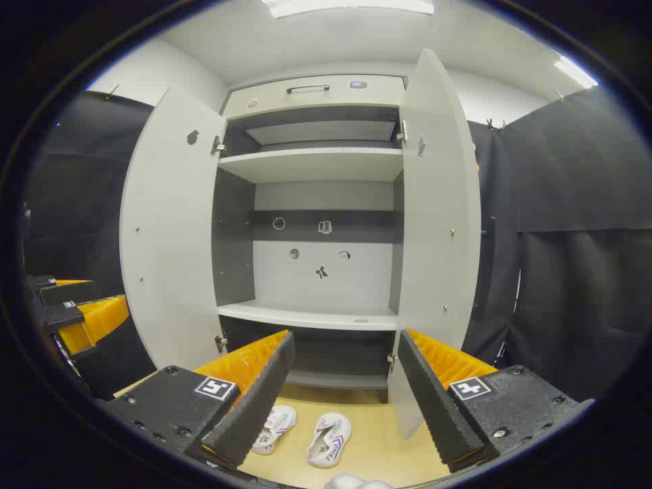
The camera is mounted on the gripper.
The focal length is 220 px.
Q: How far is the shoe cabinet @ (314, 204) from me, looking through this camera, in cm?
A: ~72.7 centimetres
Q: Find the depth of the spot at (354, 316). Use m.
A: ~0.551 metres
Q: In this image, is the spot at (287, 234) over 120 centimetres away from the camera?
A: Nope
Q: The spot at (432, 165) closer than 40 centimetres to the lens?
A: Yep
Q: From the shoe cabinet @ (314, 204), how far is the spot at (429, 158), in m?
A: ~0.496 metres
